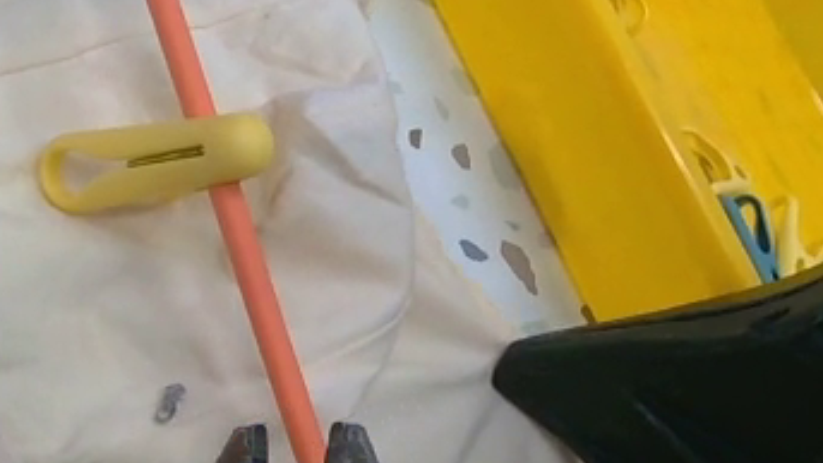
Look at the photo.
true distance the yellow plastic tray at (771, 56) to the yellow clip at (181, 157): 18 inches
